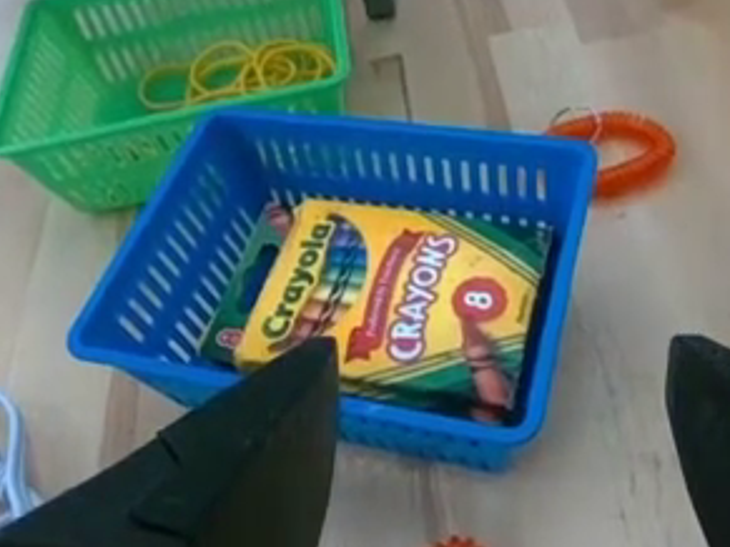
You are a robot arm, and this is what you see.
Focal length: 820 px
When you look at this photo, can you tell me which of the two, the surface at (352, 46) or the surface at (435, 161), is positioned farther away from the camera that took it?

surface at (352, 46)

which is nearer, the surface at (63, 299) or the surface at (23, 495)

surface at (23, 495)

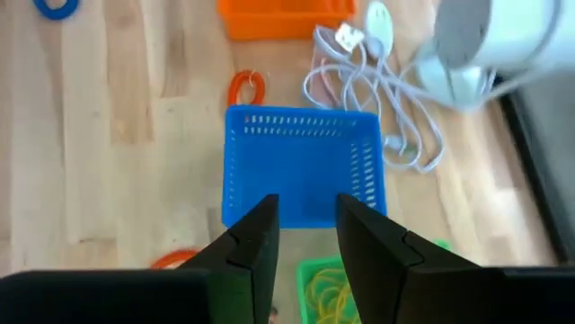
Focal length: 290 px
When you look at this photo, can you tell me which of the two, the surface at (175, 226) or the surface at (446, 106), is positioned farther away from the camera that took it?

surface at (446, 106)

which is nearer, the surface at (509, 225) or the surface at (60, 193)

surface at (60, 193)

